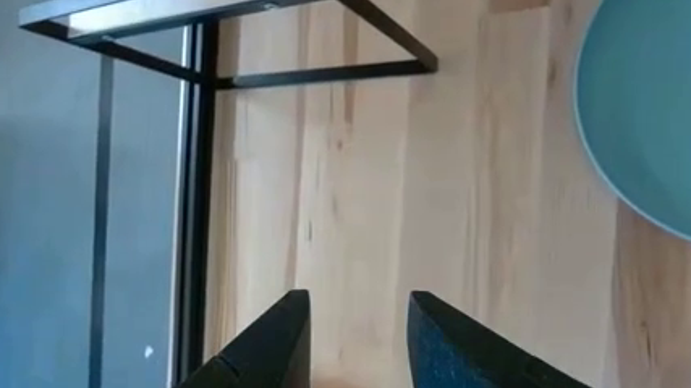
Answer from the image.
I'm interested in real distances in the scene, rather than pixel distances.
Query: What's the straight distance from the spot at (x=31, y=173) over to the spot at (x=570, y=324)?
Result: approx. 230.2 cm
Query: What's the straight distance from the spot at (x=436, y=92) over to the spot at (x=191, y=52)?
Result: approx. 22.6 cm
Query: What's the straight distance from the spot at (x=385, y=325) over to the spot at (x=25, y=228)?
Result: approx. 222.4 cm
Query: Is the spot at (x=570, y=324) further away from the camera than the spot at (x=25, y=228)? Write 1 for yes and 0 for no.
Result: 0
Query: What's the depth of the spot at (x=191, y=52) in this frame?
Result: approx. 46.4 cm
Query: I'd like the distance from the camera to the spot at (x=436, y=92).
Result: approx. 37.2 cm
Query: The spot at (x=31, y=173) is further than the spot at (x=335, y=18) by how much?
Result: approx. 169.3 cm
